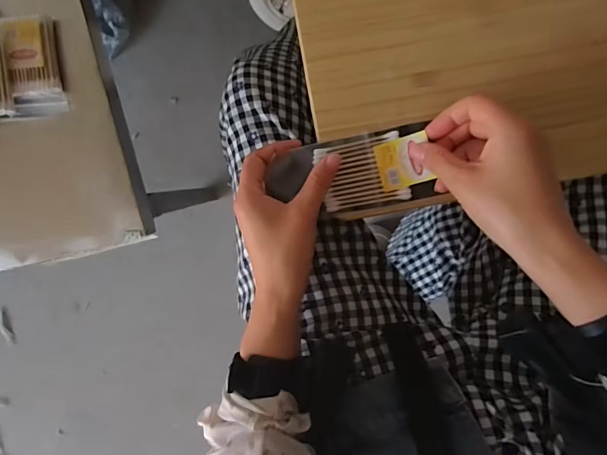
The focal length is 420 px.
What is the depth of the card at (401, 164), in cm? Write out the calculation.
Edges: (373, 153), (427, 138)
Actual size ≈ 4.6 cm
Size in the image = sqrt((427 - 373)^2 + (153 - 138)^2) = 56 px
Depth = focal length * actual size / size in the image = 420 * 4.6 / 56 = 34.5 cm
